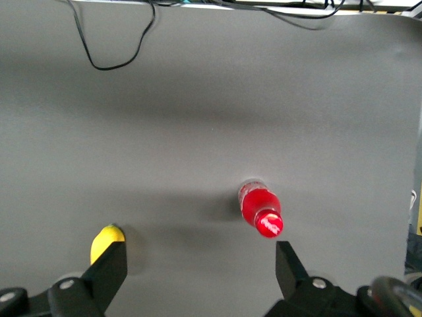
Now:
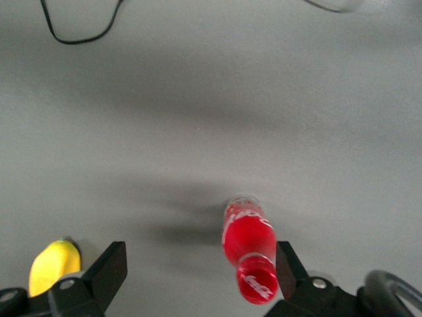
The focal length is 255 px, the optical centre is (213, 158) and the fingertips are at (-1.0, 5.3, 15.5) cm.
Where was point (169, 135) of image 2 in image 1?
[189, 135]
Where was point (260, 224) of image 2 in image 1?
[267, 193]
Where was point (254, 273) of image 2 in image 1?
[267, 217]
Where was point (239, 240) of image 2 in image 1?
[253, 203]
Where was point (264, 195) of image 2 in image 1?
[268, 177]
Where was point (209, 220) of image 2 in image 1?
[226, 201]
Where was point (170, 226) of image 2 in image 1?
[196, 208]
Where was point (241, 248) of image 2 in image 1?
[255, 207]
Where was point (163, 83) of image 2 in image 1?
[181, 95]
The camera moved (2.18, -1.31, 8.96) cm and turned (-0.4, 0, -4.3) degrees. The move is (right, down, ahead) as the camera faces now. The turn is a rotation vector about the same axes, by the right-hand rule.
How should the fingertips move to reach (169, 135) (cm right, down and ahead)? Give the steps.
Match in image 1: (189, 135)
Lens distortion: small
Without the rotation = (189, 135) rotated by (0.4, 0, 4.3) degrees = (191, 131)
Disparity in x = 191 − 169 = 22 px
Pixels from centre = 191 − 213 = -22 px
Depth = (focal length × move right − pixels from centre × move ahead) / disparity = (255 × 2.18 − (-22) × 8.96) / 22 = (555.9 − (-197.12)) / 22 = 753.02 / 22 = 34.2 cm
Right of the camera = (x − centre x) × depth / focal length = (169 − 213) × 34.2 / 255 = -5.9 cm
Down from the camera = (y − centre y) × depth / focal length = (135 − 158) × 34.2 / 255 = -3.1 cm
From the fingertips = (right, down, depth) − fingertips = (-5.9, -3.1, 34.2) − (-1.0, 5.3, 15.5) = (-4.9, -8.4, 18.7) cm
Is that point where the fingertips would close? no
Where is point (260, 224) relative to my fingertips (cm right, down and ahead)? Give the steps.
Match in image 1: (267, 193)
Lens distortion: small
Without the rotation = (267, 193) rotated by (0.4, 0, 4.3) degrees = (264, 195)
Disparity in y = 195 − 224 = -29 px
Pixels from centre = 195 − 158 = 37 px
Depth = (focal length × move down − pixels from centre × move ahead) / disparity = (255 × (-1.31) − 37 × 8.96) / (-29) = (-334.05 − 331.52) / (-29) = -665.57 / (-29) = 23.0 cm
Right of the camera = (x − centre x) × depth / focal length = (260 − 213) × 23.0 / 255 = 4.2 cm
Down from the camera = (y − centre y) × depth / focal length = (224 − 158) × 23.0 / 255 = 6.0 cm
From the fingertips = (right, down, depth) − fingertips = (4.2, 6.0, 23.0) − (-1.0, 5.3, 15.5) = (5.2, 0.7, 7.5) cm
Is that point where the fingertips would close? no
